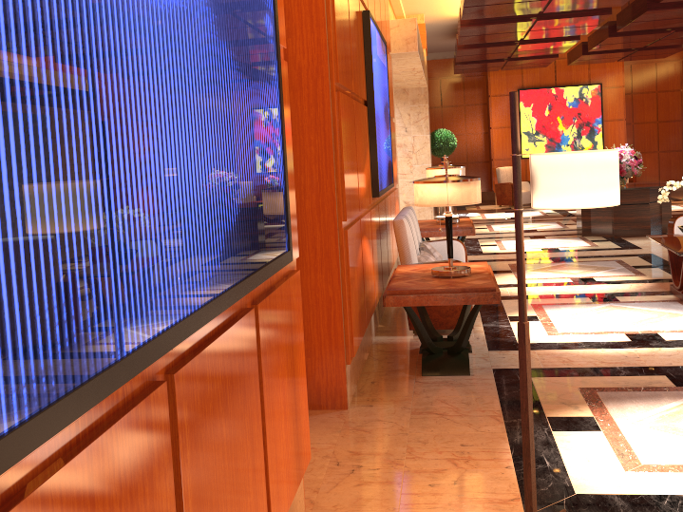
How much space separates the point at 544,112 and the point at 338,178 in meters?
17.3

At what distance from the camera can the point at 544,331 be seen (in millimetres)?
6731

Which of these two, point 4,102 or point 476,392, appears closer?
point 4,102

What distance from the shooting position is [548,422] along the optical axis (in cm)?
457

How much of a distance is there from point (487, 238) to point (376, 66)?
281 inches

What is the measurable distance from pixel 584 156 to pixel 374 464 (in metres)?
1.90

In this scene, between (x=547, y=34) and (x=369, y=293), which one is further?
(x=547, y=34)

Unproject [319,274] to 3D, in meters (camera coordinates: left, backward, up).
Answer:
(0.13, -4.86, -0.10)

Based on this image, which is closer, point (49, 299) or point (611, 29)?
point (49, 299)

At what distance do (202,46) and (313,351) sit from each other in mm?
3247

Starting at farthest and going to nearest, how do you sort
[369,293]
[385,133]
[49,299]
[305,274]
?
[385,133]
[369,293]
[305,274]
[49,299]

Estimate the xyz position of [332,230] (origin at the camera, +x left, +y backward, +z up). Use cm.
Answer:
(6, -483, 15)

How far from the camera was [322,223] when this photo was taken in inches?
190

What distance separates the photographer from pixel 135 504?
4.94 feet

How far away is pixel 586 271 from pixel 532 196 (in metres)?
7.06

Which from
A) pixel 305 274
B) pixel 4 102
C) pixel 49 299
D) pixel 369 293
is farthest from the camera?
pixel 369 293

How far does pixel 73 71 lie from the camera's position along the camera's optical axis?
118cm

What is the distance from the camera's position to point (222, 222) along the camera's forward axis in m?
1.96

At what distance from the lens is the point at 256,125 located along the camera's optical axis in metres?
2.37

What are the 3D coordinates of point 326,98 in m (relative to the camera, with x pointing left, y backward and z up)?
(0.09, -4.74, 0.89)

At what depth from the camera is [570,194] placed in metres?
2.89

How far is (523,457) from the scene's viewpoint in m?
3.15

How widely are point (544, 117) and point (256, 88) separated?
19.6 meters
